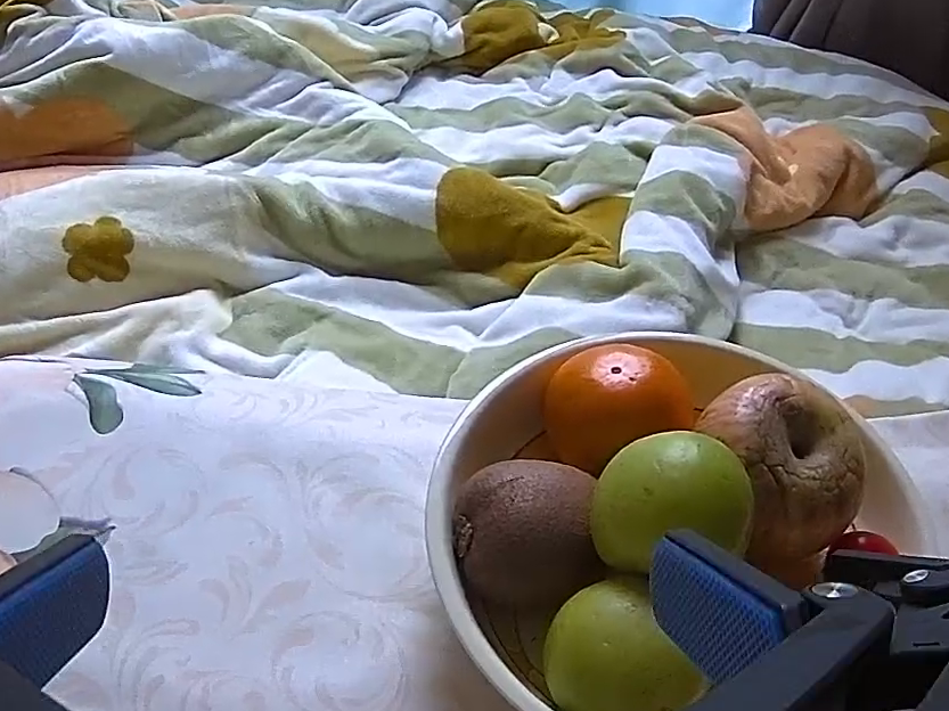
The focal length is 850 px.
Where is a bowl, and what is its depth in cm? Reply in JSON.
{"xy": [501, 418], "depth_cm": 32.8}
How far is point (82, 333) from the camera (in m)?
0.669
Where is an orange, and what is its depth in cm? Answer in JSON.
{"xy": [608, 398], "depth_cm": 30.5}
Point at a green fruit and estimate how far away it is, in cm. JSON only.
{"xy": [672, 480], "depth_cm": 24.0}
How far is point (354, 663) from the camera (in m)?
0.280
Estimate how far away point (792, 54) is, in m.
1.092
